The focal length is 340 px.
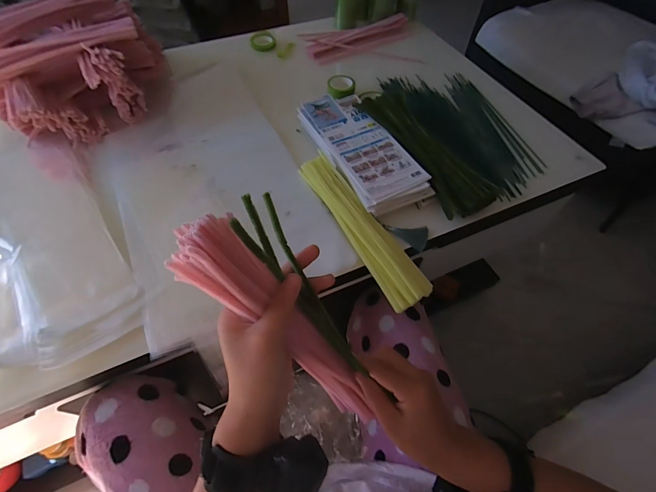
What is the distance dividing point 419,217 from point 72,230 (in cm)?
55.2

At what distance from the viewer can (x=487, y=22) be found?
144.6 cm

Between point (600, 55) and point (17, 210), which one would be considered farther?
point (600, 55)

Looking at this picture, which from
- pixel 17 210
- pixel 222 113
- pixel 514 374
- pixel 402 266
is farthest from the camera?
pixel 514 374

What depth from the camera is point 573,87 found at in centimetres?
113.8

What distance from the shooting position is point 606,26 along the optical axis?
4.026ft

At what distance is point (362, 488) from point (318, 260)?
301mm

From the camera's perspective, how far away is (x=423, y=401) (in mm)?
296

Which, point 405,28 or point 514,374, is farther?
point 514,374

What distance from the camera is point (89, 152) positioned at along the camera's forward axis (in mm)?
673

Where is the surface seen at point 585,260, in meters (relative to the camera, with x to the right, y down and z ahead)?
(0.857, 0.049, 1.125)

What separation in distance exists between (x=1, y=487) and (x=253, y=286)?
33.25 inches

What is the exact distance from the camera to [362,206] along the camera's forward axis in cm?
53.9

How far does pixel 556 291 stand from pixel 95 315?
1213 mm

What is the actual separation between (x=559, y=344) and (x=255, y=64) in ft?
3.674

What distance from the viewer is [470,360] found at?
1086mm

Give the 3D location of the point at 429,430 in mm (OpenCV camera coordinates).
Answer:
(89, 163, 297)

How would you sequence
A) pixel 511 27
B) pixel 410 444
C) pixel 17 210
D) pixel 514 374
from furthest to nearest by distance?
pixel 511 27 → pixel 514 374 → pixel 17 210 → pixel 410 444

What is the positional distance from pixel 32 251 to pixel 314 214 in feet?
1.398

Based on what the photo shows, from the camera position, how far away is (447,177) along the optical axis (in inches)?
21.76

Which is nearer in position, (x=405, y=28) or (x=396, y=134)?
(x=396, y=134)

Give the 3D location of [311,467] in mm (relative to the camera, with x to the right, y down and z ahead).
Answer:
(-12, 165, 252)

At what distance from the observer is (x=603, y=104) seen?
1.068 m
